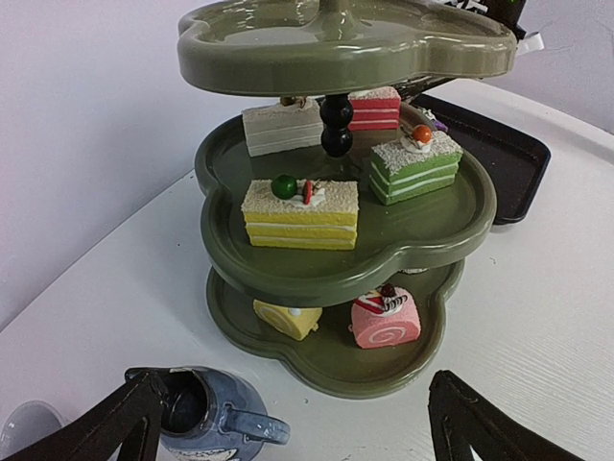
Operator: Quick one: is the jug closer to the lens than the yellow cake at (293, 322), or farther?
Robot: closer
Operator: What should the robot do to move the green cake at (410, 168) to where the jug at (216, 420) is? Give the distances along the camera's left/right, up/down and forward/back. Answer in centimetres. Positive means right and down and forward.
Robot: [-12.5, 16.4, -1.6]
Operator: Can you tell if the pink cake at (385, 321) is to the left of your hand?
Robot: Nope
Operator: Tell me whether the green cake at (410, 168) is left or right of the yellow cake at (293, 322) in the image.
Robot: right
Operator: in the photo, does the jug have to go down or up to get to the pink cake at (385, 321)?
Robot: up
